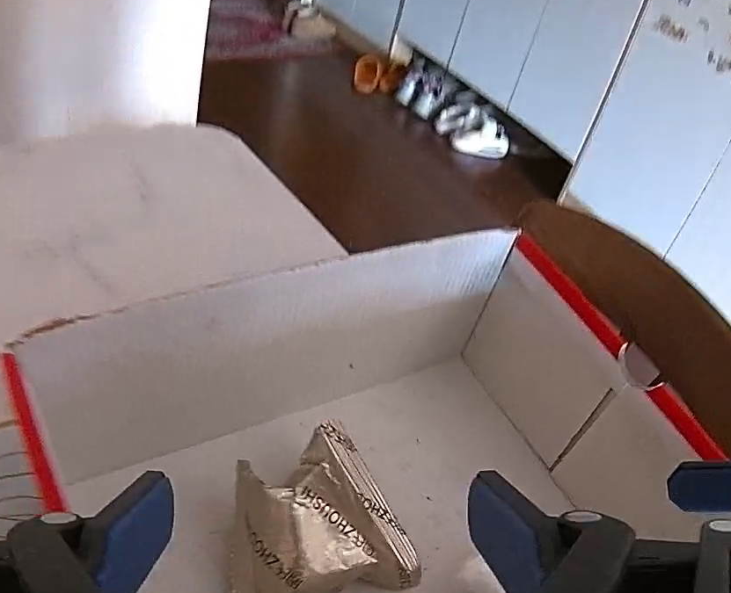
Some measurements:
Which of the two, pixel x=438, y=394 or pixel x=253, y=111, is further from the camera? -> Pixel x=253, y=111
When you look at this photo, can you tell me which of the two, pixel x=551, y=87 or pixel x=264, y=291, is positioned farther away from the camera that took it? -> Pixel x=551, y=87
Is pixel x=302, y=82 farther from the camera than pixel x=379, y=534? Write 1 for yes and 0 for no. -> 1
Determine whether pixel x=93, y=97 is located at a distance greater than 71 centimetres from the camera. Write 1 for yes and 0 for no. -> 1
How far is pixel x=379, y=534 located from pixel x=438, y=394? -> 12.2 centimetres
